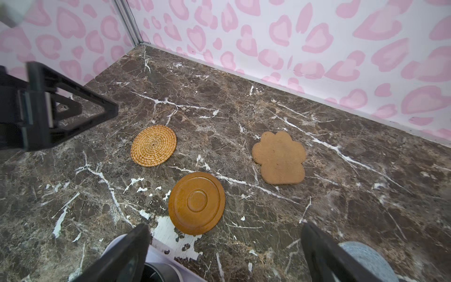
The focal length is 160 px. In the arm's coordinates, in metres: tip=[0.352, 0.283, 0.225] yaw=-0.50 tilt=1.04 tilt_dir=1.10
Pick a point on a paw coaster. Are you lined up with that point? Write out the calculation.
Paw coaster: pixel (279, 157)
Where the gripper would land if it went straight down: (227, 243)
Offset right in the picture ~ 0.118 m
Offset up in the picture ~ 0.150 m
Picture right, in the arm's axes = (cos(yaw), sin(yaw)) = (cos(-0.50), sin(-0.50)) = (0.878, -0.479)
Picture up, in the arm's axes = (-sin(yaw), cos(yaw)) = (0.479, 0.878)
Move = offset right * picture right + offset up * picture up = 0.118 * (0.878, -0.479) + 0.150 * (0.479, 0.878) = (0.175, 0.075) m
New position = tip + move = (0.352, 0.283) + (0.175, 0.075) = (0.527, 0.358) m
Distance to move = sqrt(0.175**2 + 0.075**2) = 0.190 m
Lined up (within 0.02 m)? 0.190 >= 0.02, so no
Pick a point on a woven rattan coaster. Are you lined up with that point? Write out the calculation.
Woven rattan coaster: pixel (154, 146)
Where the gripper would land if it went straight down: (227, 243)
Offset right in the picture ~ -0.170 m
Offset up in the picture ~ 0.185 m
Picture right, in the arm's axes = (cos(yaw), sin(yaw)) = (cos(-0.50), sin(-0.50)) = (0.878, -0.479)
Picture up, in the arm's axes = (-sin(yaw), cos(yaw)) = (0.479, 0.878)
Move = offset right * picture right + offset up * picture up = -0.170 * (0.878, -0.479) + 0.185 * (0.479, 0.878) = (-0.061, 0.244) m
New position = tip + move = (0.352, 0.283) + (-0.061, 0.244) = (0.291, 0.527) m
Distance to move = sqrt((-0.061)**2 + 0.244**2) = 0.252 m
Lined up (within 0.02 m)? 0.252 >= 0.02, so no
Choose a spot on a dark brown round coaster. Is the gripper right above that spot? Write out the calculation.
Dark brown round coaster: pixel (196, 202)
Where the gripper would land if it went straight down: (227, 243)
Offset right in the picture ~ -0.058 m
Offset up in the picture ~ 0.063 m
Picture right, in the arm's axes = (cos(yaw), sin(yaw)) = (cos(-0.50), sin(-0.50)) = (0.878, -0.479)
Picture up, in the arm's axes = (-sin(yaw), cos(yaw)) = (0.479, 0.878)
Move = offset right * picture right + offset up * picture up = -0.058 * (0.878, -0.479) + 0.063 * (0.479, 0.878) = (-0.021, 0.083) m
New position = tip + move = (0.352, 0.283) + (-0.021, 0.083) = (0.331, 0.366) m
Distance to move = sqrt((-0.021)**2 + 0.083**2) = 0.086 m
Lined up (within 0.02 m)? 0.086 >= 0.02, so no
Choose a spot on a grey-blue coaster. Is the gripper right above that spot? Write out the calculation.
Grey-blue coaster: pixel (368, 258)
Where the gripper would land if it went straight down: (227, 243)
Offset right in the picture ~ 0.227 m
Offset up in the picture ~ -0.022 m
Picture right, in the arm's axes = (cos(yaw), sin(yaw)) = (cos(-0.50), sin(-0.50)) = (0.878, -0.479)
Picture up, in the arm's axes = (-sin(yaw), cos(yaw)) = (0.479, 0.878)
Move = offset right * picture right + offset up * picture up = 0.227 * (0.878, -0.479) + (-0.022) * (0.479, 0.878) = (0.189, -0.128) m
New position = tip + move = (0.352, 0.283) + (0.189, -0.128) = (0.541, 0.155) m
Distance to move = sqrt(0.189**2 + (-0.128)**2) = 0.228 m
Lined up (within 0.02 m)? 0.228 >= 0.02, so no
